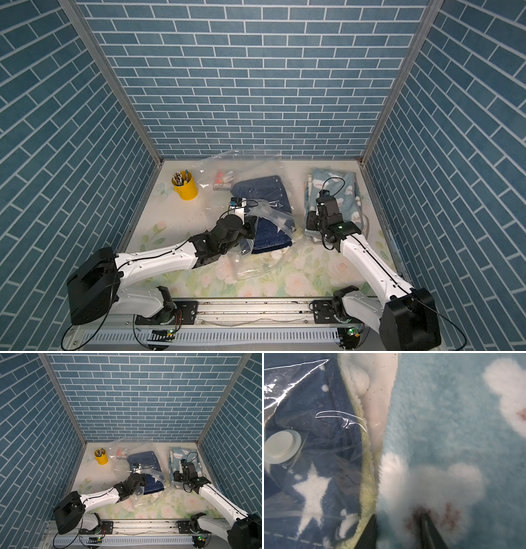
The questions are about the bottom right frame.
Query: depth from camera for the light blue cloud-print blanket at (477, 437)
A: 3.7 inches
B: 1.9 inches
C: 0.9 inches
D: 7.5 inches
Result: A
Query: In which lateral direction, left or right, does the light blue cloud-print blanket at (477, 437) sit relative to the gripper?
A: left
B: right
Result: B
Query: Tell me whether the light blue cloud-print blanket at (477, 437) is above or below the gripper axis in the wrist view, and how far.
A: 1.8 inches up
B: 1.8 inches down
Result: A
